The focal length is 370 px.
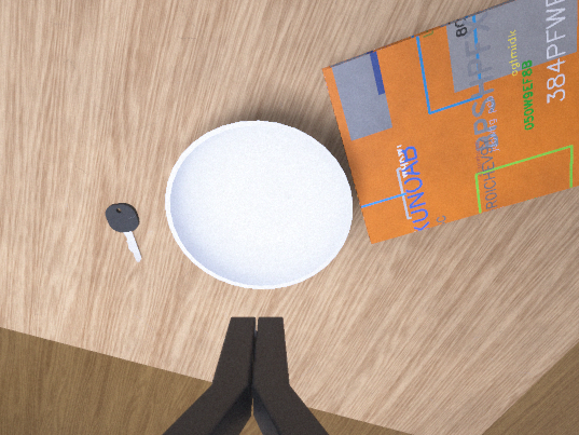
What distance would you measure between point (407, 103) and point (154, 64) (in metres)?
0.16

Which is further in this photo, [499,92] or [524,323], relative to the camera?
[524,323]

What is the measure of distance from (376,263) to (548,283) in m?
0.15

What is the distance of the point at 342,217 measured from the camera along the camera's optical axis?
254 millimetres

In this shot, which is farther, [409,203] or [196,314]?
[196,314]

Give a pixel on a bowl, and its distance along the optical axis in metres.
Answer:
(259, 204), 0.272 metres

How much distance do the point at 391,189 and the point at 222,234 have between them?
128mm

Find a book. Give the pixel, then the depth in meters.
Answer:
(492, 106), 0.233 meters

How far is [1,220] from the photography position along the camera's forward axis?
0.28 m

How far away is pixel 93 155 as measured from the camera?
0.26 metres

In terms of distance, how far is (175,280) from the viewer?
0.31 meters

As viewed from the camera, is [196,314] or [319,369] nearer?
[196,314]

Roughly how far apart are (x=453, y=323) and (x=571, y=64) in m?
0.22

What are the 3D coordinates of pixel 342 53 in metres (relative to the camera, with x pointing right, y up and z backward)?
(0.033, 0.101, -0.229)

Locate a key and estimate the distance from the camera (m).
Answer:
[125, 223], 0.281 m

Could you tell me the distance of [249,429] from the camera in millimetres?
1692

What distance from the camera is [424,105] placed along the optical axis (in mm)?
233

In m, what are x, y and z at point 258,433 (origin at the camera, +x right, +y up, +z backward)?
(-0.144, -1.005, -1.707)

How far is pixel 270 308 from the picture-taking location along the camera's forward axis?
1.059 feet

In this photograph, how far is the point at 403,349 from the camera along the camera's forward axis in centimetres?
34.5
